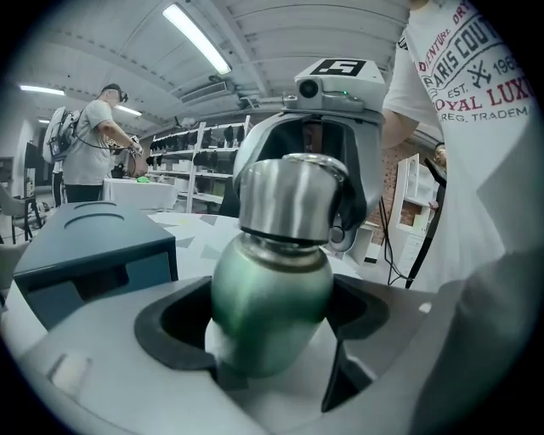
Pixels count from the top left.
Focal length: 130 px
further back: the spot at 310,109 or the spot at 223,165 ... spot at 223,165
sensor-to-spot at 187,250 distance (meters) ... 0.21
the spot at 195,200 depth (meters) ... 2.32
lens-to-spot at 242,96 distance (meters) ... 1.87
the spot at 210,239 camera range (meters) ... 0.28
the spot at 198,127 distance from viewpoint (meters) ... 2.24
